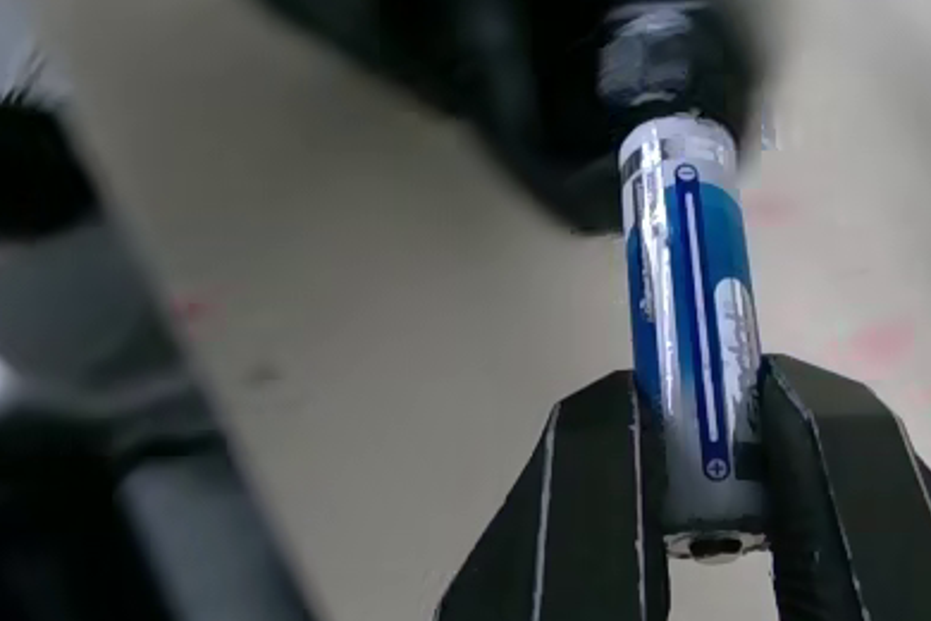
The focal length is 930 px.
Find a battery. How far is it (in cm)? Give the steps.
Pixel: (688, 304)
Endpoints: (633, 338), (755, 328)
Size in pixels = √((755 − 633)² + (338 − 328)²) = 122 px
Physical size ≈ 1.3 cm
Depth = focal length × physical size ÷ size in pixels = 930 × 1.3 ÷ 122 = 9.9 cm
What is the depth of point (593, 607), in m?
0.06
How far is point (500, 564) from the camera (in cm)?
6.6
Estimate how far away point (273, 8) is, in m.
0.19
